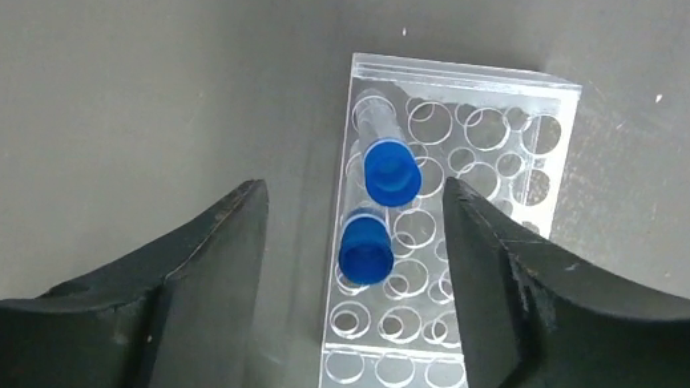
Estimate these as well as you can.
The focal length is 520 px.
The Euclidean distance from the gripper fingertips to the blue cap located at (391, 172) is 3 cm.
